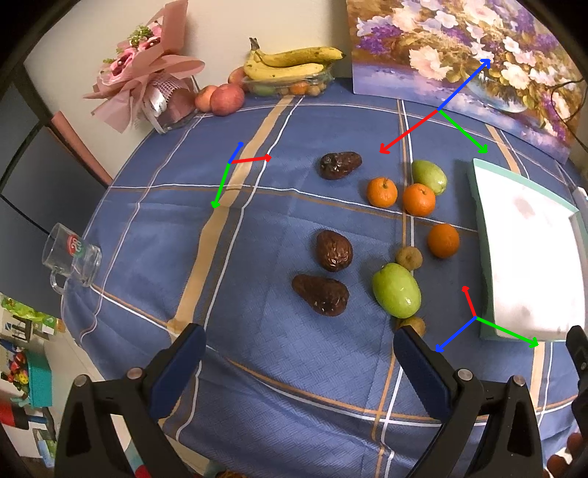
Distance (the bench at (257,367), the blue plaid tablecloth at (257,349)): 0.018 m
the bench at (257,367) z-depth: 0.193 m
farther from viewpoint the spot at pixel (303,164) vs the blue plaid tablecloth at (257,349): The spot at pixel (303,164)
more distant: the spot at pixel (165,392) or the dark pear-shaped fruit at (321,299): The dark pear-shaped fruit at (321,299)
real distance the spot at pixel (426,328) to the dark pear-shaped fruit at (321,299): 0.106 m
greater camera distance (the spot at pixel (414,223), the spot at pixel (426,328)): The spot at pixel (414,223)
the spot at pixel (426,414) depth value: 0.145 m
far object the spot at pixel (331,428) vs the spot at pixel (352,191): The spot at pixel (352,191)
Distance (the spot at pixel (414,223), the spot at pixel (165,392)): 0.258 m
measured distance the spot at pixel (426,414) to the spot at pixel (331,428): 0.091 m
